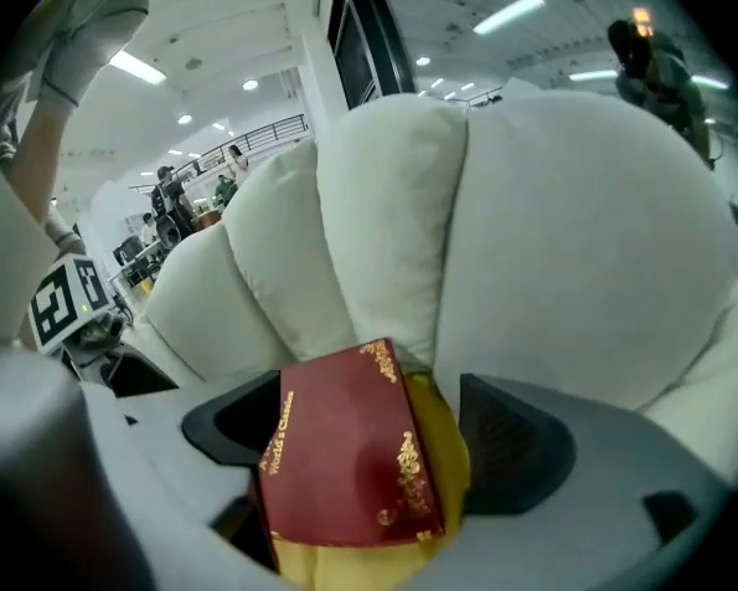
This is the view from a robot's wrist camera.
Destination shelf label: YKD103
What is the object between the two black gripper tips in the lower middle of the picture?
It is a dark red book with gold decoration.
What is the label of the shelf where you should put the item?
The shelf label is YKD103.
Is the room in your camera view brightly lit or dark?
The room is brightly lit, with lights on the ceiling.
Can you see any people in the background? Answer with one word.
Yes
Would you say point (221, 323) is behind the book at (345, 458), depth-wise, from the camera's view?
Yes
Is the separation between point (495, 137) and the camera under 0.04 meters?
No
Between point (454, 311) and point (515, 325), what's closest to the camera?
Point (515, 325)
